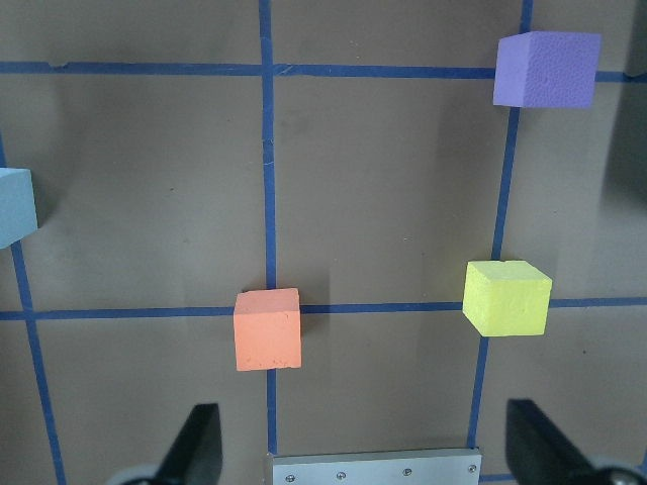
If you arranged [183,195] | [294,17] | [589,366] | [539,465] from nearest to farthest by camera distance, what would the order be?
[539,465] < [294,17] < [183,195] < [589,366]

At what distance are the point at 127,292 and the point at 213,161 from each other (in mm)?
163

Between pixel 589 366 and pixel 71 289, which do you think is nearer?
pixel 71 289

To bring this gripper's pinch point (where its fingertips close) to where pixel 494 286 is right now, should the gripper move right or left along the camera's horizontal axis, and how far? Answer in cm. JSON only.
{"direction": "right", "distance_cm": 14.6}

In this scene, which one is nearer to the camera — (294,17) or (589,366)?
(294,17)

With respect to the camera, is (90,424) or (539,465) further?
(90,424)

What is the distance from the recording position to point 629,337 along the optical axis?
1.779ft

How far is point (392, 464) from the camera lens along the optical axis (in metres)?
0.560

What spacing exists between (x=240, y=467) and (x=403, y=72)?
18.70 inches

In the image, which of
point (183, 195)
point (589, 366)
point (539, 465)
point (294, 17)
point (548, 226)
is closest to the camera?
point (539, 465)

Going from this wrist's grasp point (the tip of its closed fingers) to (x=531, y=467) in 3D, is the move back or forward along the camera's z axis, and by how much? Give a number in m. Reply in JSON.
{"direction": "back", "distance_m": 0.032}

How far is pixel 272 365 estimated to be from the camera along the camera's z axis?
1.464 feet

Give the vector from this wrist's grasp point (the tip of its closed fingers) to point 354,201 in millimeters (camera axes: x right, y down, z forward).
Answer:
(14, -98, 307)

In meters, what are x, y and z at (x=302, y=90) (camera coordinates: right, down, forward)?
(-0.025, -0.138, 0.431)

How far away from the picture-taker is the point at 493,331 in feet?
1.497

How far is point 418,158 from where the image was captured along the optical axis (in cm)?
45.9

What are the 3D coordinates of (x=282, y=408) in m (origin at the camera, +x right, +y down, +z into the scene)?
(-0.054, 0.193, 0.532)

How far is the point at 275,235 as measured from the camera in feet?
1.545

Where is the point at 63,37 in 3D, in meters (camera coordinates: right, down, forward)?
(-0.231, -0.175, 0.402)

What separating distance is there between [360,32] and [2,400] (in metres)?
0.531

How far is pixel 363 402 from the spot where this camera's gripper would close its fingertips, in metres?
0.401

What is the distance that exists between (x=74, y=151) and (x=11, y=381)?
26.3 cm

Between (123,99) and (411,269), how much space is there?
323mm

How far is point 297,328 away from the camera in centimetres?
43.7

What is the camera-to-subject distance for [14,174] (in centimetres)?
40.9

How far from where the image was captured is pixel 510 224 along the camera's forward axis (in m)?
0.488

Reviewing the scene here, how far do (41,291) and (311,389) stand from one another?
299mm
